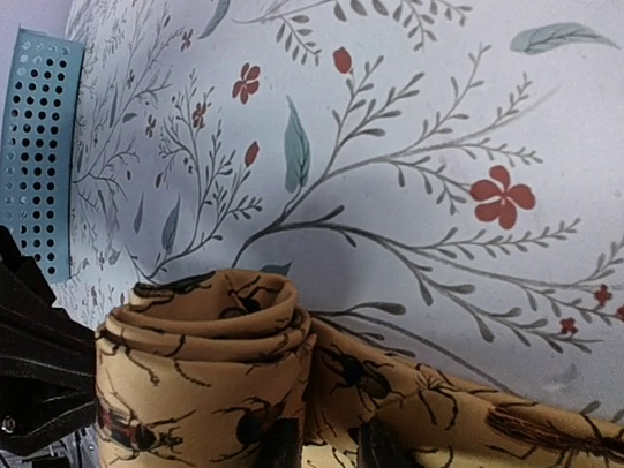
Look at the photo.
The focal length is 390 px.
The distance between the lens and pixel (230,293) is 0.105 m.
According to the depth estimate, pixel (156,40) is 0.209 m from the camera.
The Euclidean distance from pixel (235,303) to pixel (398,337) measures 0.045 m.
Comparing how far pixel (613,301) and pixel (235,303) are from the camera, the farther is pixel (235,303).
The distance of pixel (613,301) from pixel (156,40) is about 0.252 m.
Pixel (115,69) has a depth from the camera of 0.265 m.
